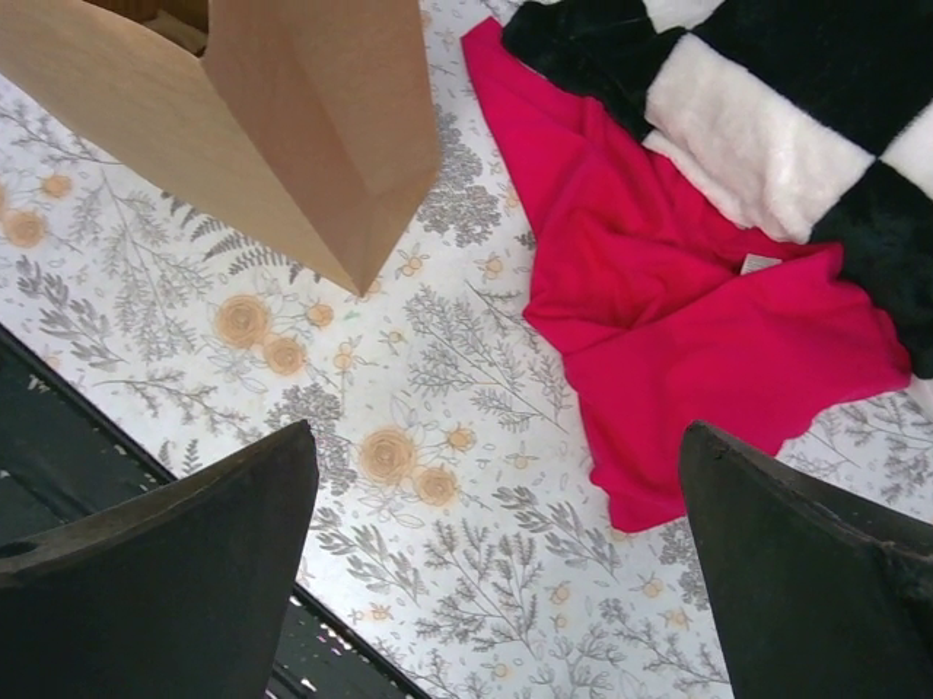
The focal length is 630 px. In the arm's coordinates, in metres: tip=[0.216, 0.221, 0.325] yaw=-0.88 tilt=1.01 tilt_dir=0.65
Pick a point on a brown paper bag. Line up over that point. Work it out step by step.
Brown paper bag: at (277, 130)
Spot straight below the gripper: (478, 441)
Gap right in the image ≈ -0.078 m
Gap up in the image ≈ 0.114 m
Image right, in the arm's axes = (cos(yaw), sin(yaw)) = (cos(-0.88), sin(-0.88)) = (0.637, -0.771)
Image up, in the arm's axes = (-sin(yaw), cos(yaw)) = (0.771, 0.637)
Move = gap right × image right + gap up × image up = -0.078 × (0.637, -0.771) + 0.114 × (0.771, 0.637) = (0.038, 0.133) m
Target = tip + move = (0.216, 0.221) + (0.038, 0.133) = (0.254, 0.354) m
Length of the move = √(0.038² + 0.133²) = 0.138 m
Lined up already (within 0.02 m)? 0.138 ≥ 0.02, so no
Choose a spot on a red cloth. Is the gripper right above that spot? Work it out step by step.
Red cloth: at (693, 342)
Spot straight below the gripper: (478, 441)
Gap right in the image ≈ 0.156 m
Gap up in the image ≈ 0.069 m
Image right, in the arm's axes = (cos(yaw), sin(yaw)) = (cos(-0.88), sin(-0.88)) = (0.637, -0.771)
Image up, in the arm's axes = (-sin(yaw), cos(yaw)) = (0.771, 0.637)
Move = gap right × image right + gap up × image up = 0.156 × (0.637, -0.771) + 0.069 × (0.771, 0.637) = (0.153, -0.076) m
Target = tip + move = (0.216, 0.221) + (0.153, -0.076) = (0.369, 0.145) m
Length of the move = √(0.153² + (-0.076)²) = 0.171 m
Lined up (within 0.02 m)? 0.171 ≥ 0.02, so no
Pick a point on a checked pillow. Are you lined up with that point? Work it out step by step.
Checked pillow: at (887, 127)
Spot straight below the gripper: (478, 441)
Gap right in the image ≈ 0.235 m
Gap up in the image ≈ 0.178 m
Image right, in the arm's axes = (cos(yaw), sin(yaw)) = (cos(-0.88), sin(-0.88)) = (0.637, -0.771)
Image up, in the arm's axes = (-sin(yaw), cos(yaw)) = (0.771, 0.637)
Move = gap right × image right + gap up × image up = 0.235 × (0.637, -0.771) + 0.178 × (0.771, 0.637) = (0.287, -0.068) m
Target = tip + move = (0.216, 0.221) + (0.287, -0.068) = (0.503, 0.153) m
Length of the move = √(0.287² + (-0.068)²) = 0.295 m
Lined up (within 0.02 m)? 0.295 ≥ 0.02, so no
